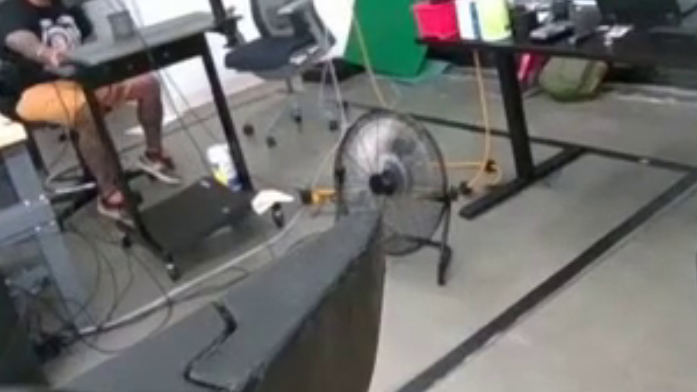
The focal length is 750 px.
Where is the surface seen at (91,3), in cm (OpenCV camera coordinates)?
(-105.0, -80.9, 326.4)

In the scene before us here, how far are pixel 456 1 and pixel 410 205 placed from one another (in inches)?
34.82

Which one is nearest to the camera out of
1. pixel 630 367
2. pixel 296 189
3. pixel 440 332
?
pixel 630 367

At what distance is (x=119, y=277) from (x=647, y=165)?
94.09 inches

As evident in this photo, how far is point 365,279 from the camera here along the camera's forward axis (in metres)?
0.10

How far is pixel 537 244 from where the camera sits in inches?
116.66

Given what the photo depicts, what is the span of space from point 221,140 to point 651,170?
2.24 meters

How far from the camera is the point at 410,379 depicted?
239.5 cm

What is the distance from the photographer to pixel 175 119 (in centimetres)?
484.4

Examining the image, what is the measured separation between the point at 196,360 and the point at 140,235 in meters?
3.52

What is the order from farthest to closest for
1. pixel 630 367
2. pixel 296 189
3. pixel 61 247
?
1. pixel 296 189
2. pixel 61 247
3. pixel 630 367

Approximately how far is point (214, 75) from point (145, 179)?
2.645 ft

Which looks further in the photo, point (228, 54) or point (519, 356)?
point (228, 54)

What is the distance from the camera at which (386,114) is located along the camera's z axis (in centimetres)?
310.1

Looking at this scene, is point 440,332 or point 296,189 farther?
point 296,189

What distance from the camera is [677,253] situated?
2639 millimetres

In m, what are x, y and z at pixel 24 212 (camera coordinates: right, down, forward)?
(-1.137, 0.047, 2.925)

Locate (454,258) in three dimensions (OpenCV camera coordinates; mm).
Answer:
(432, 249, 3024)

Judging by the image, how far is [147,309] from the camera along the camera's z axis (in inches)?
121.61

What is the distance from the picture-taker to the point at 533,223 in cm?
314.3

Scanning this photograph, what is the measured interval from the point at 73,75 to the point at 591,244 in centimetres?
213.5

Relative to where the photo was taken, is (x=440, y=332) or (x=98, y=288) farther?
(x=98, y=288)

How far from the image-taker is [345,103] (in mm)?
5145
